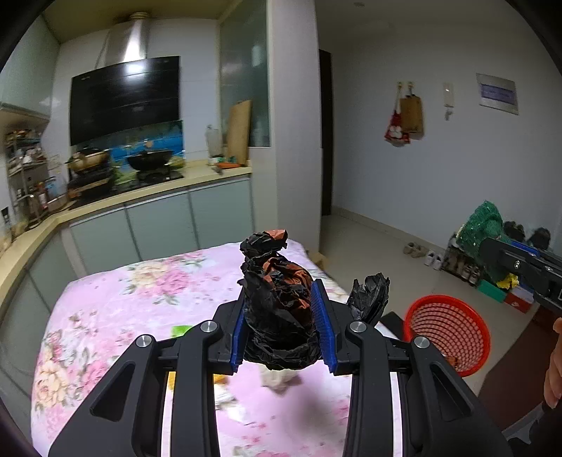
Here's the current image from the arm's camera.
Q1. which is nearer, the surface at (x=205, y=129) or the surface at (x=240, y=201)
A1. The surface at (x=240, y=201), by the look of it.

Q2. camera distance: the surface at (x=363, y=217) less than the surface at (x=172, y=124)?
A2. no

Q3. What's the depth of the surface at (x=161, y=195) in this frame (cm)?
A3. Maybe 100 centimeters.

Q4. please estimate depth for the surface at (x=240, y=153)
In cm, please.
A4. Its depth is about 121 centimeters.

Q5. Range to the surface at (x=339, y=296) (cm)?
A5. It's about 38 centimeters away.

